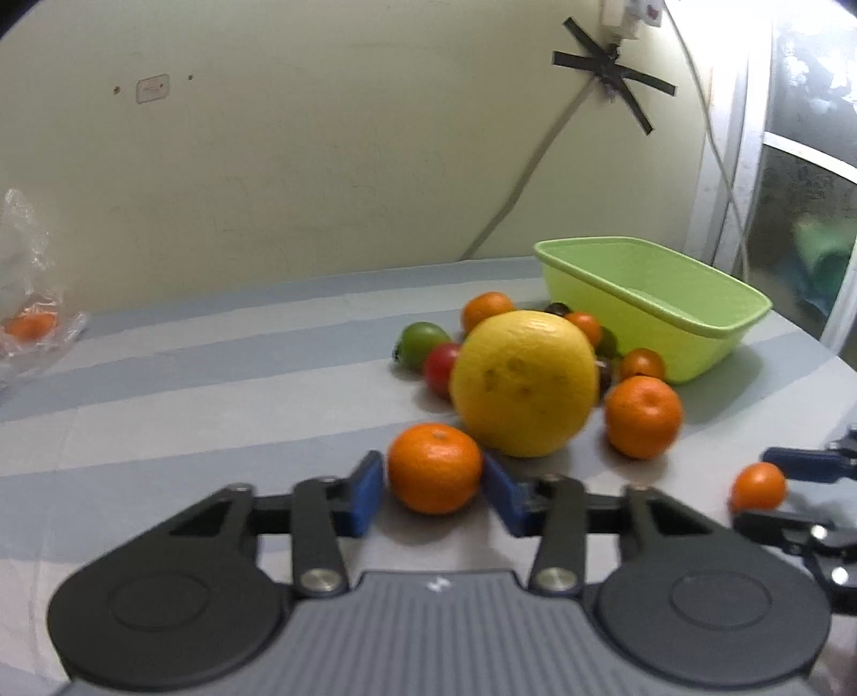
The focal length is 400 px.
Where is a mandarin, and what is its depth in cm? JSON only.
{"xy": [434, 466], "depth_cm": 12.7}
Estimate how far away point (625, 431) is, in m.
0.17
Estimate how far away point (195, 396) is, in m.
0.19
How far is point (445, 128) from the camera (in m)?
0.36
